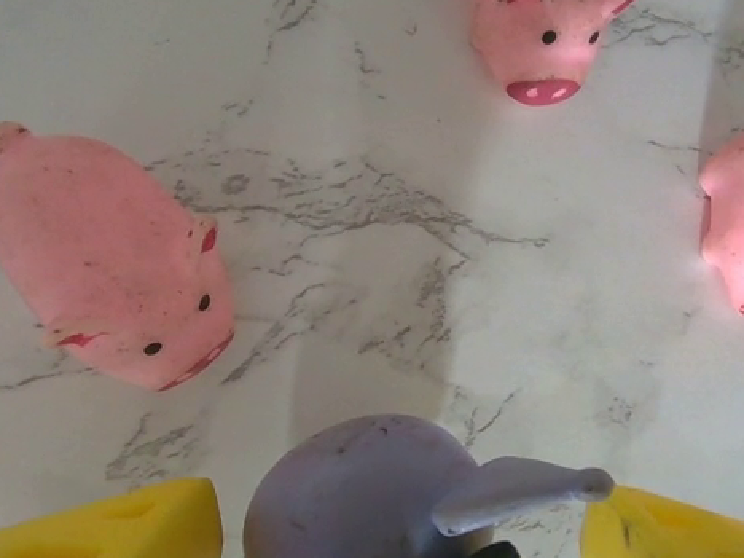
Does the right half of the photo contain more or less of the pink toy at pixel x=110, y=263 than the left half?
less
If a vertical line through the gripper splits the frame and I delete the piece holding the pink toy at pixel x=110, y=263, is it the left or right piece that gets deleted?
left
